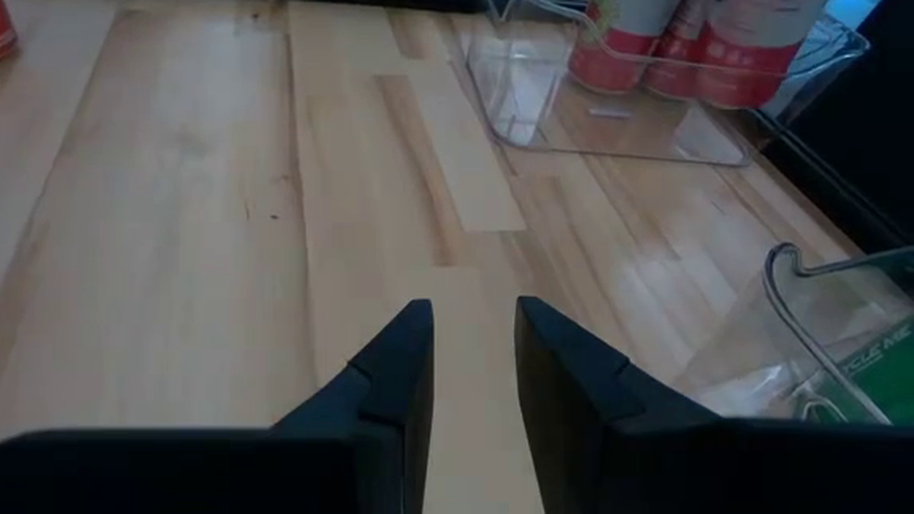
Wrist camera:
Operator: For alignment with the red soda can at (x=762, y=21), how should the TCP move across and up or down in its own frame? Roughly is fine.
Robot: 23 cm right and 7 cm up.
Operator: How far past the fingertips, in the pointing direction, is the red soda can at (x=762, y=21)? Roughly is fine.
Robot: 28 cm.
